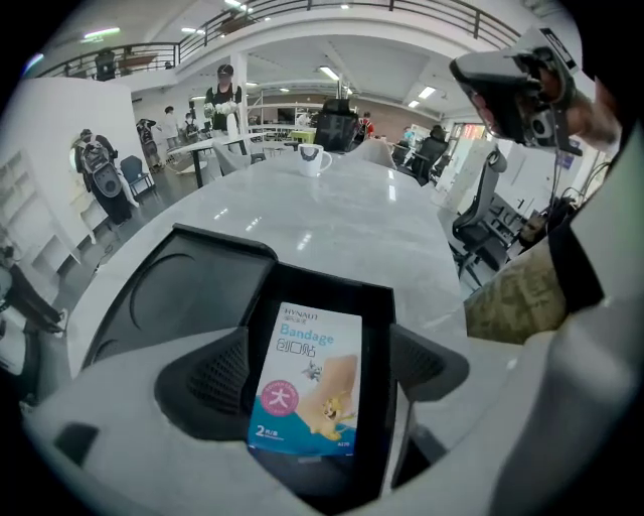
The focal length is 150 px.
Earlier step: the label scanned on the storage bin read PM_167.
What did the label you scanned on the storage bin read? It read PM_167.
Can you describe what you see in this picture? A bandage box sits in an open black container on a white table between two dark gripper fingers, with a mug, office chairs and people in a large room behind.
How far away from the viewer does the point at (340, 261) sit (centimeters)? 23.4
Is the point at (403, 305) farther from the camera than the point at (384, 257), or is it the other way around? point at (384, 257)
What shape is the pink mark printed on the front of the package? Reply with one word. Circle
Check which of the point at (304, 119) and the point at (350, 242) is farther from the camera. point at (304, 119)
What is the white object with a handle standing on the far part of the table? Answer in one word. Mug
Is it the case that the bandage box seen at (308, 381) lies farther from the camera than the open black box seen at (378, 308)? Nope.
